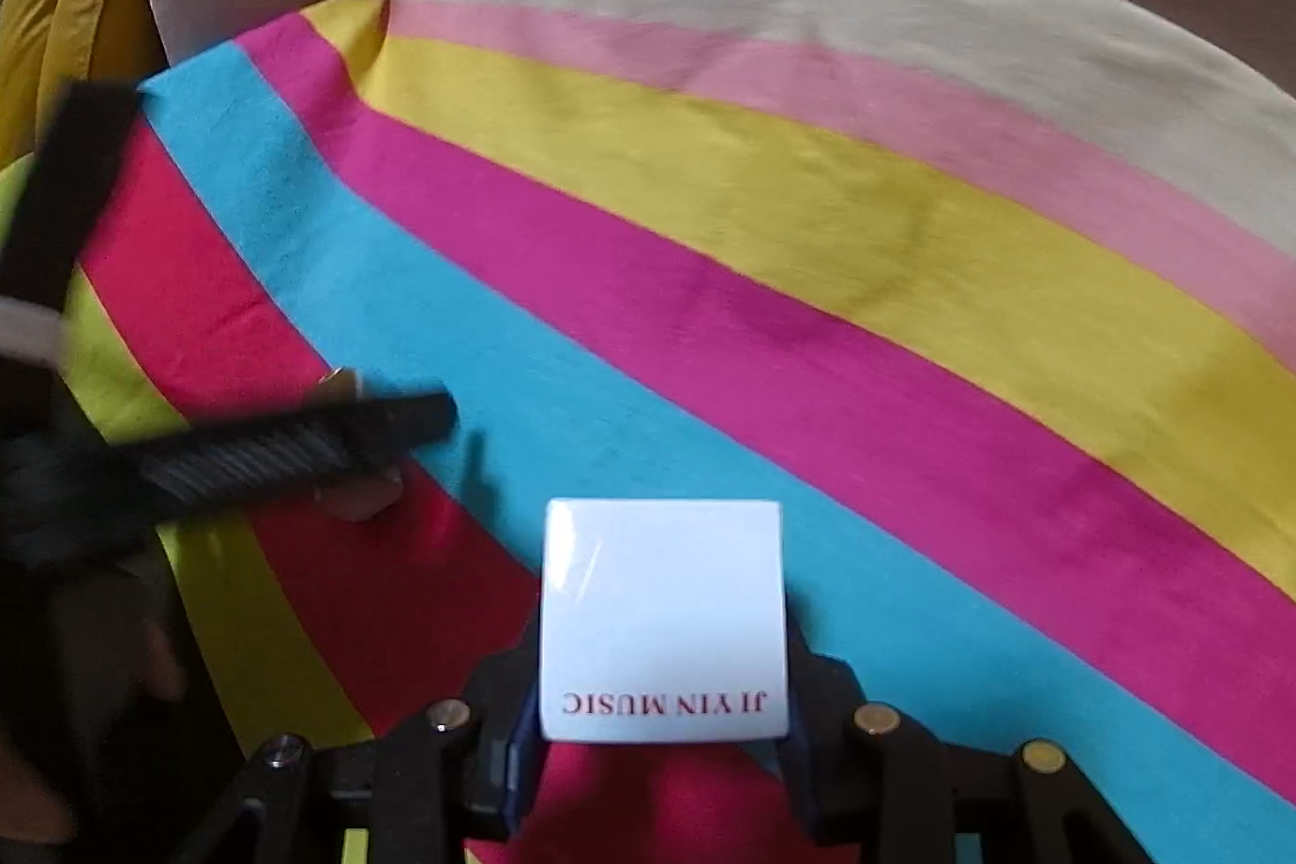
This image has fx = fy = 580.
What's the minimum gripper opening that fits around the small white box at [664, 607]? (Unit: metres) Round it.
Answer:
around 0.04 m
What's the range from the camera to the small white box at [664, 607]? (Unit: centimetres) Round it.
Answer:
around 9 cm
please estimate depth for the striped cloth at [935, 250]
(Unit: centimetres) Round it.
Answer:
around 13 cm
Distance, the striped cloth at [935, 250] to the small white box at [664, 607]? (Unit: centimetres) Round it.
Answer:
around 11 cm
